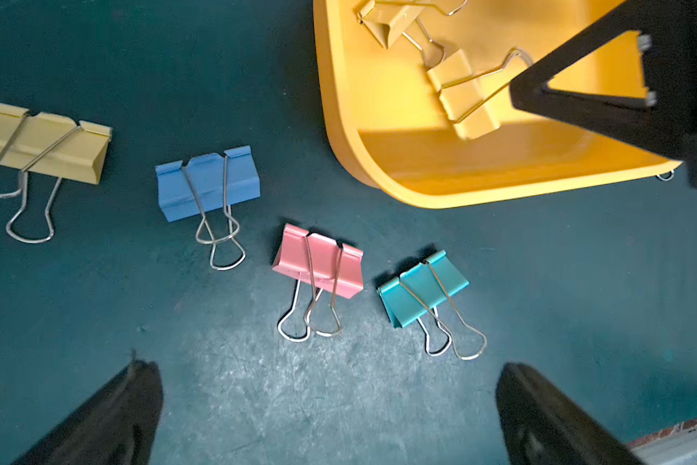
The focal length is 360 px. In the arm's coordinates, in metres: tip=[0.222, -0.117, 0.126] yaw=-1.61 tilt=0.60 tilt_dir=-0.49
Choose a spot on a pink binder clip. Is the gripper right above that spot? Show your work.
Pink binder clip: at (311, 259)
Spot straight below the gripper: (271, 287)
Gap right in the image ≈ 0.021 m
Gap up in the image ≈ 0.017 m
Image right, in the arm's axes = (cos(yaw), sin(yaw)) = (cos(-1.61), sin(-1.61)) = (-0.039, -0.999)
Image up, in the arm's axes = (-sin(yaw), cos(yaw)) = (0.999, -0.039)
Move = gap right · image right + gap up · image up = 0.021 · (-0.039, -0.999) + 0.017 · (0.999, -0.039) = (0.016, -0.022) m
Target = tip + move = (0.222, -0.117) + (0.016, -0.022) = (0.238, -0.139) m
Length of the move = √(0.016² + (-0.022)²) = 0.027 m
Lined up (within 0.02 m)? 0.027 ≥ 0.02, so no
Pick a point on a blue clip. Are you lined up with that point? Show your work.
Blue clip: at (204, 169)
Spot straight below the gripper: (271, 287)
Gap right in the image ≈ -0.038 m
Gap up in the image ≈ 0.064 m
Image right, in the arm's axes = (cos(yaw), sin(yaw)) = (cos(-1.61), sin(-1.61)) = (-0.039, -0.999)
Image up, in the arm's axes = (-sin(yaw), cos(yaw)) = (0.999, -0.039)
Move = gap right · image right + gap up · image up = -0.038 · (-0.039, -0.999) + 0.064 · (0.999, -0.039) = (0.065, 0.035) m
Target = tip + move = (0.222, -0.117) + (0.065, 0.035) = (0.287, -0.082) m
Length of the move = √(0.065² + 0.035²) = 0.074 m
Lined up (within 0.02 m)? 0.074 ≥ 0.02, so no
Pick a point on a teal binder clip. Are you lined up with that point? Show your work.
Teal binder clip: at (433, 280)
Spot straight below the gripper: (271, 287)
Gap right in the image ≈ 0.103 m
Gap up in the image ≈ -0.001 m
Image right, in the arm's axes = (cos(yaw), sin(yaw)) = (cos(-1.61), sin(-1.61)) = (-0.039, -0.999)
Image up, in the arm's axes = (-sin(yaw), cos(yaw)) = (0.999, -0.039)
Move = gap right · image right + gap up · image up = 0.103 · (-0.039, -0.999) + (-0.001) · (0.999, -0.039) = (-0.005, -0.103) m
Target = tip + move = (0.222, -0.117) + (-0.005, -0.103) = (0.217, -0.220) m
Length of the move = √((-0.005)² + (-0.103)²) = 0.103 m
Lined up (within 0.02 m)? 0.103 ≥ 0.02, so no
